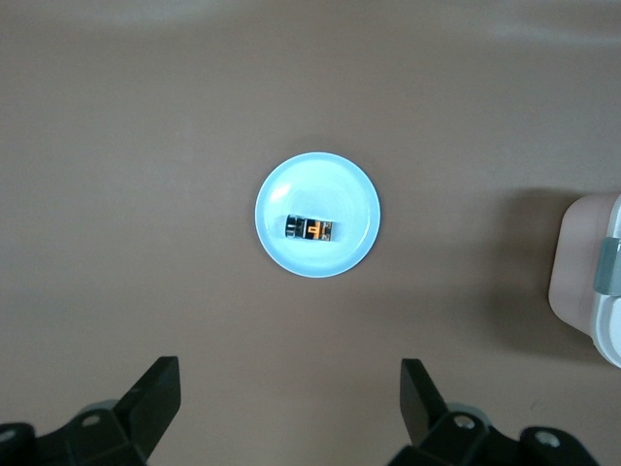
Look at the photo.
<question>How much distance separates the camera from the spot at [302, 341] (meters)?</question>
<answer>0.589 meters from the camera.</answer>
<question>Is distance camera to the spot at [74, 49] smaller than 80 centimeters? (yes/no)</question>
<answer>Yes</answer>
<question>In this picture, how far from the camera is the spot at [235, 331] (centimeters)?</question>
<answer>About 59.0 centimeters.</answer>
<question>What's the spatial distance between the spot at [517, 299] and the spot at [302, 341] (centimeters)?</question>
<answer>They're about 34.0 centimeters apart.</answer>
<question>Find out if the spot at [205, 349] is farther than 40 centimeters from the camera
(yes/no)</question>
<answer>Yes</answer>
